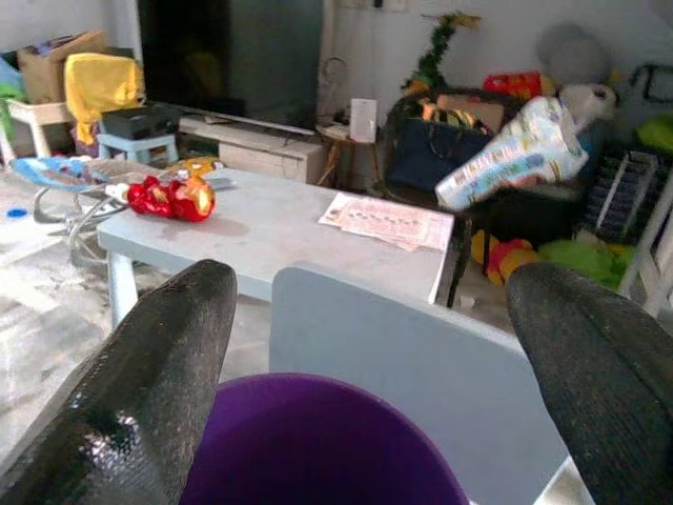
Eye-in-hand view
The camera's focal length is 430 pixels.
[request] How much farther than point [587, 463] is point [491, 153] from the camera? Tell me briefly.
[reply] Close to 1.163 meters.
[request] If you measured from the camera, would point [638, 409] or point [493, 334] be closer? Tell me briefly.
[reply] That's point [638, 409].
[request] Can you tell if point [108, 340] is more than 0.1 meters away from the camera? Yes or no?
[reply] no
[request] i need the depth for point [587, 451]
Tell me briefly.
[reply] 0.074 meters from the camera.
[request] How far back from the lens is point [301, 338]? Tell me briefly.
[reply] Looks like 0.523 meters.
